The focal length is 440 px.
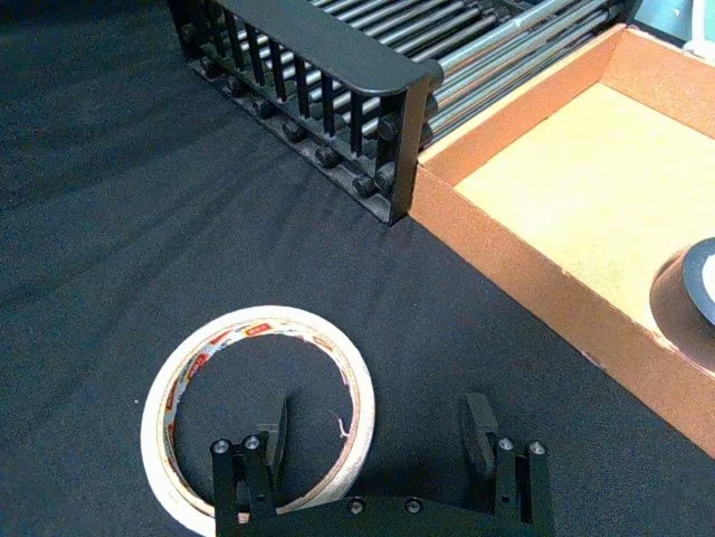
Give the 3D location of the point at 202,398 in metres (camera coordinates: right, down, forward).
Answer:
(-0.067, 0.053, 0.187)

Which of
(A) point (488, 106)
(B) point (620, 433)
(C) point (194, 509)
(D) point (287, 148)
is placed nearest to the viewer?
(C) point (194, 509)

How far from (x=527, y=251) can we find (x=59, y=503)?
8.30 inches

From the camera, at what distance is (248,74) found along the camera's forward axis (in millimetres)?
290

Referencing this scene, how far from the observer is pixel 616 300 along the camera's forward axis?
21.3 cm

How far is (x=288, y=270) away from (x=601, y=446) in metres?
0.16

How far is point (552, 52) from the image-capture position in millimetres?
261

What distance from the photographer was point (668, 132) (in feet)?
0.93

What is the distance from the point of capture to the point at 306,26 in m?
0.19

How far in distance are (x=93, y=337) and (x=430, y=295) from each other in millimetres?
161

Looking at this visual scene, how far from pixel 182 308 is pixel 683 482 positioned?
22.5 centimetres

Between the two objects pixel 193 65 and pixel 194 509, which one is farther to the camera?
pixel 193 65

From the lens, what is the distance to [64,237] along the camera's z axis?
237 mm

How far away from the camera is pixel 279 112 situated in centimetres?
28.9

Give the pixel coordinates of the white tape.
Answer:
[260, 412]

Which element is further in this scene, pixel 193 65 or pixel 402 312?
pixel 193 65

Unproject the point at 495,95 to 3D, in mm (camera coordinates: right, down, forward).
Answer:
(75, -100, 244)

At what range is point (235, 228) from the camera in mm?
240
